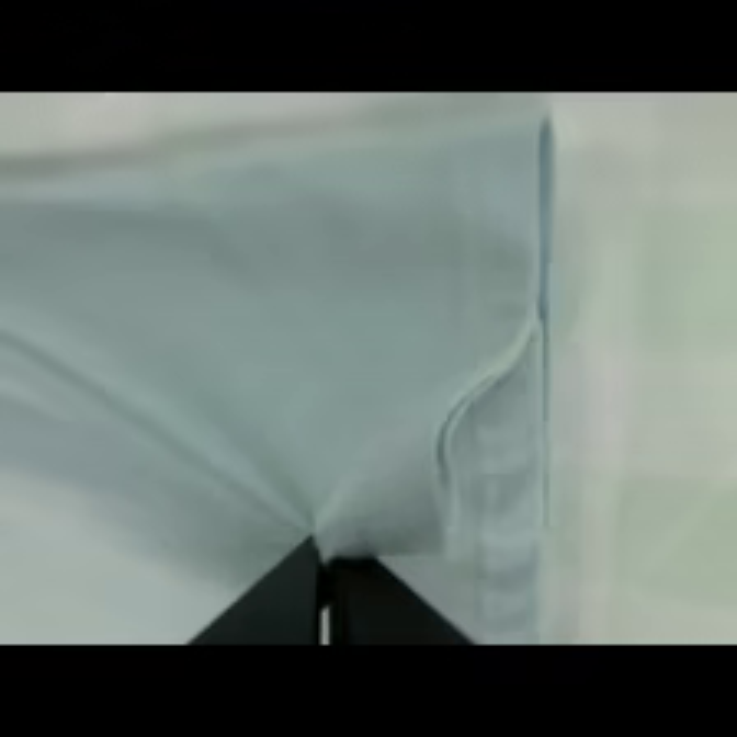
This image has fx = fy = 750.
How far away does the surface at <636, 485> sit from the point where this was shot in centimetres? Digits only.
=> 22.5
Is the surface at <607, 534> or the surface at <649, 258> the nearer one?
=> surface at <649, 258>
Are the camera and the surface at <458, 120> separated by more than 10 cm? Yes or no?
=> yes
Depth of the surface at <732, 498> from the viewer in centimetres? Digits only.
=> 21.3
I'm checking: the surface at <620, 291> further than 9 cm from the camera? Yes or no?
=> yes
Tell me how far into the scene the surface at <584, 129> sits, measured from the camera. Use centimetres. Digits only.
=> 19.8
